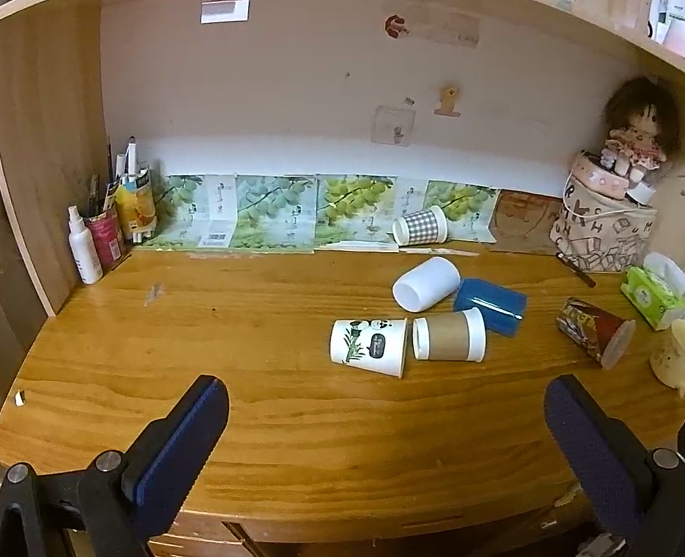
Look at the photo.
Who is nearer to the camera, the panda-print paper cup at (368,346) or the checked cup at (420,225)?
The panda-print paper cup is closest.

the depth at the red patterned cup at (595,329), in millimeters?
About 446 mm.

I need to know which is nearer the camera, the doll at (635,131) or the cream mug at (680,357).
Should be the cream mug.

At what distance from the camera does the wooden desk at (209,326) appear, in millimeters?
Estimated at 494 mm.

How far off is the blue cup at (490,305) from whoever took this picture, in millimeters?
Maybe 493 mm.

